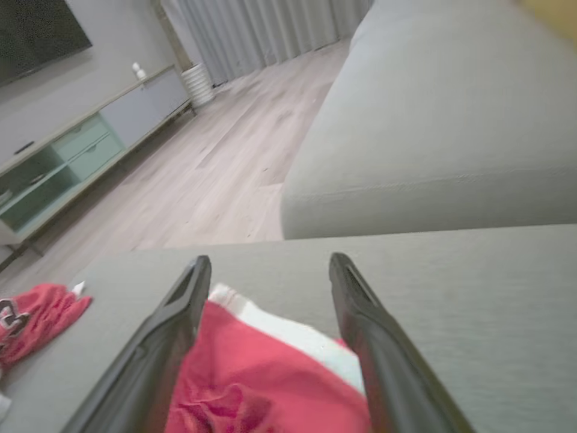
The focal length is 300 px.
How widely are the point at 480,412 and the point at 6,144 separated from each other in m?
2.631

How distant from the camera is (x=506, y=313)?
8.78 inches

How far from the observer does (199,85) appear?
10.449ft

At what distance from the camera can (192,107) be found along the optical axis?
3.055 metres

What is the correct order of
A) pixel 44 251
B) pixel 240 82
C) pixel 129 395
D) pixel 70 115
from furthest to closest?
pixel 240 82
pixel 70 115
pixel 44 251
pixel 129 395

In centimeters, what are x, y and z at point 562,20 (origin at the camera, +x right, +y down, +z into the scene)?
(66.5, -47.5, 75.9)

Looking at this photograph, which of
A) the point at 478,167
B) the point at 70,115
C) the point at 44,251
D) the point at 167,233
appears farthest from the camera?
the point at 70,115

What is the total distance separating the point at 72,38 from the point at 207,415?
2968mm

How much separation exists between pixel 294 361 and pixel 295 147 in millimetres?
1430

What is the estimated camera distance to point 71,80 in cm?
224.7

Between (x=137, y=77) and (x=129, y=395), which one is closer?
(x=129, y=395)

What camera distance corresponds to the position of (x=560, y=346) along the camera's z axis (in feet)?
0.632

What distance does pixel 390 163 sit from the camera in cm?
49.4

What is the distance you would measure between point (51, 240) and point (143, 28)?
232.7 cm

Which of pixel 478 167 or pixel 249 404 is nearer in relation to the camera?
pixel 249 404

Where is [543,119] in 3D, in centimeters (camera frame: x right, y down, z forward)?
(35.5, -13.4, 43.8)

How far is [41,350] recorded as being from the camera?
374mm

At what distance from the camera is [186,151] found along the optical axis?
218.9 centimetres

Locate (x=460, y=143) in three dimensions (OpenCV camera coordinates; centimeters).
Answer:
(25.2, -10.7, 46.2)

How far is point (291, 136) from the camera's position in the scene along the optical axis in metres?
1.679

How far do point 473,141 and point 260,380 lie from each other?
44.7 centimetres

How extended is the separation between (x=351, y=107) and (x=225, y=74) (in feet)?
11.706

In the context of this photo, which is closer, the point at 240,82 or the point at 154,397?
the point at 154,397
